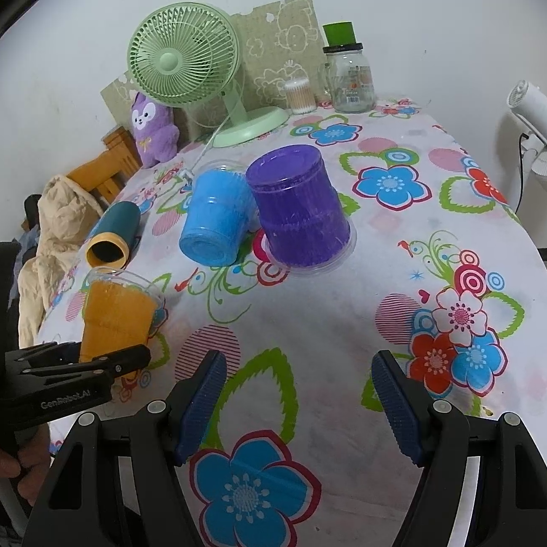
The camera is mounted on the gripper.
Question: To end up at the purple plush bunny, should the purple plastic cup at pixel (304, 221) be nudged left or right?
1. right 2. left
Answer: 2

Question: The direction from the purple plastic cup at pixel (304, 221) to the purple plush bunny in the image: down or up?
1. down 2. up
Answer: 2

Question: Which horizontal direction in the frame leads the orange plastic cup at pixel (121, 304) to the purple plastic cup at pixel (304, 221)?
1. left 2. right
Answer: 2

